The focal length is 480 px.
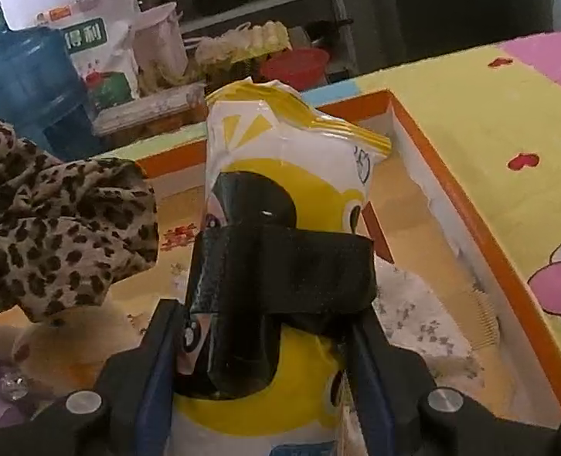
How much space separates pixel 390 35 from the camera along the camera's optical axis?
1.84m

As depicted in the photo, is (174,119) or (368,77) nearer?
(368,77)

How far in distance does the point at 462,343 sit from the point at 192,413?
3.48 inches

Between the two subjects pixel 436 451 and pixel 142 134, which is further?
pixel 142 134

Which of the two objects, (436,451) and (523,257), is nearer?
(436,451)

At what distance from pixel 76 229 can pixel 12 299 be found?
0.03m

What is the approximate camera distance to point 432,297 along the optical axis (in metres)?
0.16

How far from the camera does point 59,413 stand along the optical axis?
73 millimetres

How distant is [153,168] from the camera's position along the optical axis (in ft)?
0.93

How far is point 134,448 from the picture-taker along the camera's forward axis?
72mm

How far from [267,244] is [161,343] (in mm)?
31

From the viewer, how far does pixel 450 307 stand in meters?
0.17

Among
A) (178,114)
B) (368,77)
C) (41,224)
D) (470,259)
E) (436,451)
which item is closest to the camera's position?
(436,451)

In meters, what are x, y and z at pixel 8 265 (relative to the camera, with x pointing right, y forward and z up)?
(-0.090, 0.139, -0.014)

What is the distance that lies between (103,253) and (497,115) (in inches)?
9.62

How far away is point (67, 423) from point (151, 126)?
959 millimetres

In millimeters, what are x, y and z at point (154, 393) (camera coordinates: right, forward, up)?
(-23, 83, -31)

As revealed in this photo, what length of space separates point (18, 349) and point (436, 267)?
0.565 feet

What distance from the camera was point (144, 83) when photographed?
4.393 ft

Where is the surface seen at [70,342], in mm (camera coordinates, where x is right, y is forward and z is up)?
(-78, 163, -44)

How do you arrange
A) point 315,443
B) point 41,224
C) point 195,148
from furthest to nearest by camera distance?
point 195,148 > point 41,224 > point 315,443

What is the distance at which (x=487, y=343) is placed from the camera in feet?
0.51

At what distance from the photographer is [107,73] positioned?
118.2 cm
